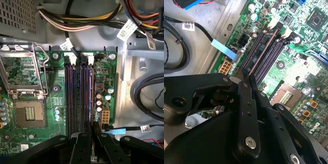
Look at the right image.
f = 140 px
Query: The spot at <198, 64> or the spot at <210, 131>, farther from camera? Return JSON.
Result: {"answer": "spot at <198, 64>"}
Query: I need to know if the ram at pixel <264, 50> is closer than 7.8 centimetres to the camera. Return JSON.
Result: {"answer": false}
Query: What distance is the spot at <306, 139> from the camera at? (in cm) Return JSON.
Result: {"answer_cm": 9.0}
